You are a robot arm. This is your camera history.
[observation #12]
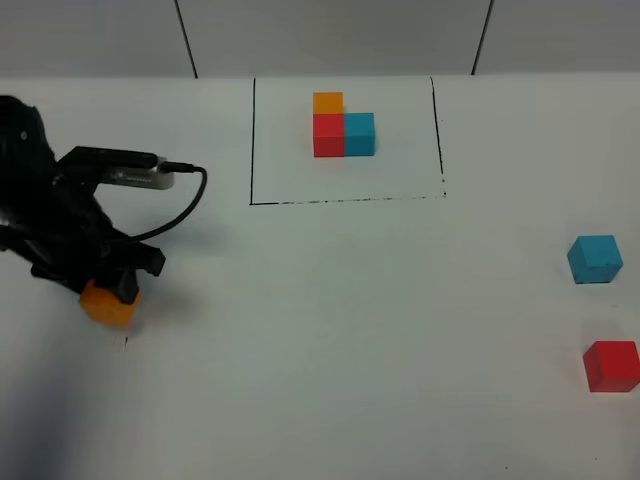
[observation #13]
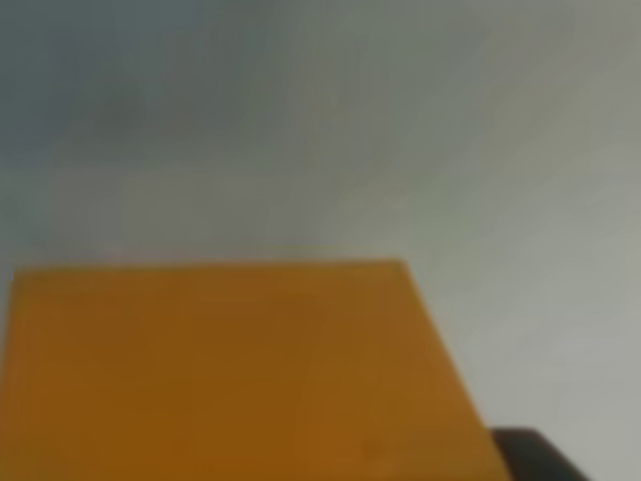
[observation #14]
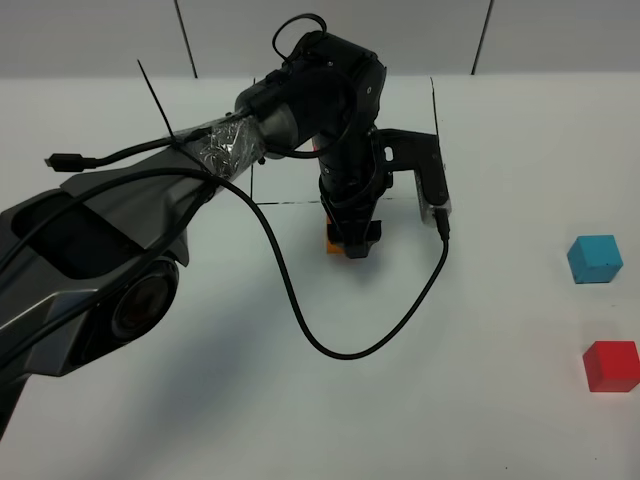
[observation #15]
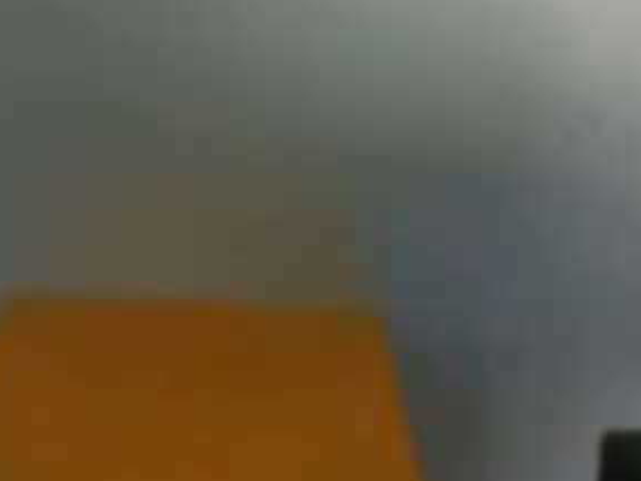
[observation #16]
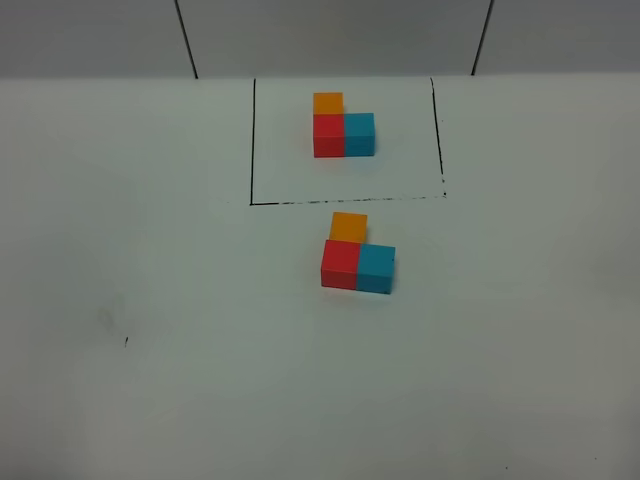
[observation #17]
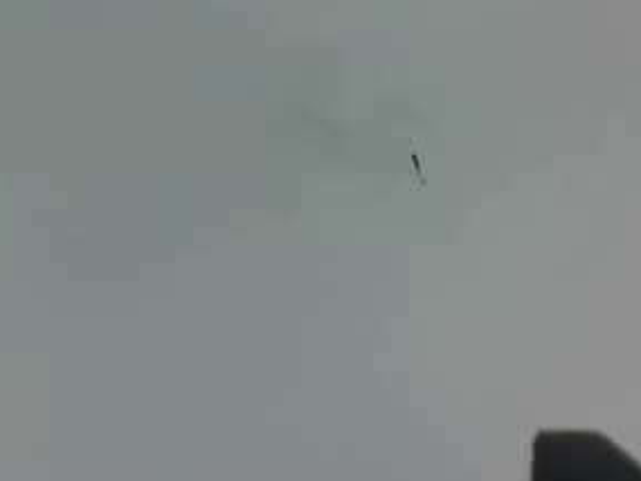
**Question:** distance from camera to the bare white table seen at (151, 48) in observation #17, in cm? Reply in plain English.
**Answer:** The camera is 42.7 cm from the bare white table seen at (151, 48) in observation #17.

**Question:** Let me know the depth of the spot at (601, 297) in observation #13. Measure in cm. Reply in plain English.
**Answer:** About 19.0 cm from the camera.

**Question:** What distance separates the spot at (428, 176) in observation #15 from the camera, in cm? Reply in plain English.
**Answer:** Estimated at 13.5 cm.

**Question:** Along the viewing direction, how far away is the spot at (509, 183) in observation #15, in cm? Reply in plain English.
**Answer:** Its depth is about 13.6 cm.

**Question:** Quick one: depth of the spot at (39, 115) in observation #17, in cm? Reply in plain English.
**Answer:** Estimated at 41.8 cm.

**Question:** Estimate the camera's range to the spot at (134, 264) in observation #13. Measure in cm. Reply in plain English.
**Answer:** The spot at (134, 264) in observation #13 sits about 17.3 cm away.

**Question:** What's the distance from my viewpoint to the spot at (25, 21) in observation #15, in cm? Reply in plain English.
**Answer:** Looks like 12.4 cm.

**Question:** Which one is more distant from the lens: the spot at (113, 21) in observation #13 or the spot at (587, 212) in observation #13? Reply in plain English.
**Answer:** Farther: the spot at (587, 212) in observation #13

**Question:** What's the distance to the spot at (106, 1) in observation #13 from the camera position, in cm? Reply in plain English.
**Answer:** Approximately 15.5 cm.

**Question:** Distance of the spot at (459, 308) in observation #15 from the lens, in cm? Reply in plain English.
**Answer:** Roughly 14.1 cm.

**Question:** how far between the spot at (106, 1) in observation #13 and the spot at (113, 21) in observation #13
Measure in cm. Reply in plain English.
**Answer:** It comes to 0.3 cm.

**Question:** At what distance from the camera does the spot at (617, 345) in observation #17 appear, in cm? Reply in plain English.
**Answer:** The spot at (617, 345) in observation #17 sits about 37.1 cm away.

